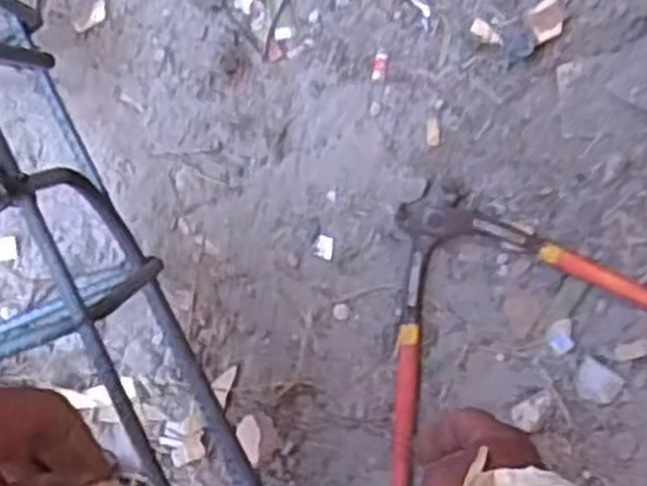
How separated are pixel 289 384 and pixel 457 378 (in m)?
0.117

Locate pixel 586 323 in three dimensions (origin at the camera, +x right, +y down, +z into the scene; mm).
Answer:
(181, 55, 607)

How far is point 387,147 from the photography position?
2.025ft

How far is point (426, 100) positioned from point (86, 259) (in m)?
0.263

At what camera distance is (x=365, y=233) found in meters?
0.621

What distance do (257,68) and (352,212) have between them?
0.392 ft

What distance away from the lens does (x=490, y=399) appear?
2.030 feet

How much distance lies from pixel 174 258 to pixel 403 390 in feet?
0.602

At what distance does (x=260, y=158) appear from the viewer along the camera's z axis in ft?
2.059

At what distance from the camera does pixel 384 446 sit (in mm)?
629

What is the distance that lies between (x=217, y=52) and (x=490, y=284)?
0.810 feet

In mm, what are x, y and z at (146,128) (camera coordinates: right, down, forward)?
(-123, -80, 635)

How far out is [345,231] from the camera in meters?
0.622

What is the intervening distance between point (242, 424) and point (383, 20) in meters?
0.293

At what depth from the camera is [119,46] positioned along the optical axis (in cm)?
63.7

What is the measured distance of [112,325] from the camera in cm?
64.2

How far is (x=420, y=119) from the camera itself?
61.2cm

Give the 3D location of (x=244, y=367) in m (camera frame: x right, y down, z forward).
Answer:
(-0.054, 0.087, 0.637)
